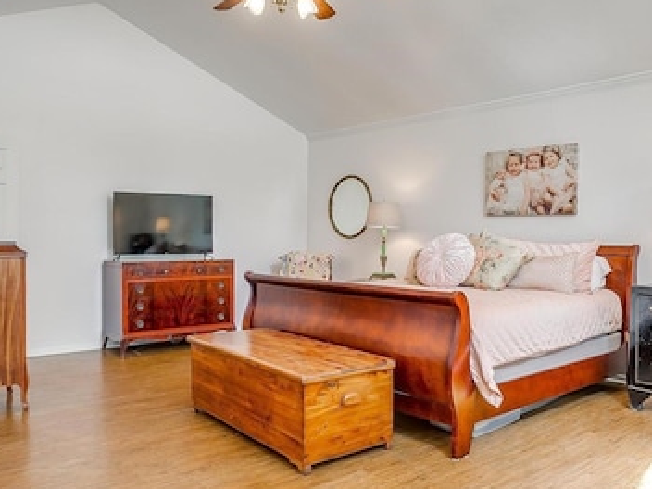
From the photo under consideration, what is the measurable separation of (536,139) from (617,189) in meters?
0.83

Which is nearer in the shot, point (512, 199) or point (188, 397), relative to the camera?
point (188, 397)

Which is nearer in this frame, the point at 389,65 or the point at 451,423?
the point at 451,423

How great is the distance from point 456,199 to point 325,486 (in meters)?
3.55

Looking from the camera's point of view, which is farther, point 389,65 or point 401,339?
point 389,65

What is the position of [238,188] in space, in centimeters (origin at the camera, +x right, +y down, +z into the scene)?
(-100, -65, 689)

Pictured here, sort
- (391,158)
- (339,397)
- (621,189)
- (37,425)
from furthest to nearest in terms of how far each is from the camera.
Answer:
(391,158)
(621,189)
(37,425)
(339,397)

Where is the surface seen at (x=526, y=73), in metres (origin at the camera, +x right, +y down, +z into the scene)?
(1.62, -1.38, 4.77)

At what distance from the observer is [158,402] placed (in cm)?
407

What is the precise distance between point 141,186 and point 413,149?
2805 mm

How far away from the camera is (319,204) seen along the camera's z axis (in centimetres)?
733

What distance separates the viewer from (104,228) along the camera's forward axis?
235 inches

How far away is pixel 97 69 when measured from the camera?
5924mm

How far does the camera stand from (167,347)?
19.9 feet

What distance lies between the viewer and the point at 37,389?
4418mm

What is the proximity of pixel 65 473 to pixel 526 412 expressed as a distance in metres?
2.64

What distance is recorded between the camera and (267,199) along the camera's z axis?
23.4ft

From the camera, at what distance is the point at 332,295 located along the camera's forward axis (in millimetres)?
3844

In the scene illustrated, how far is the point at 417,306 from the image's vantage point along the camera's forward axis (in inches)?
130

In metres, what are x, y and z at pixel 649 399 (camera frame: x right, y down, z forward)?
(2.25, 1.07, 4.15)

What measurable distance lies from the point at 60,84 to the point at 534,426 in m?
5.03

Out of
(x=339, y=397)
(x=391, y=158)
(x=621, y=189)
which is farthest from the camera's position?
(x=391, y=158)

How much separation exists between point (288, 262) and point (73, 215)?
226 centimetres
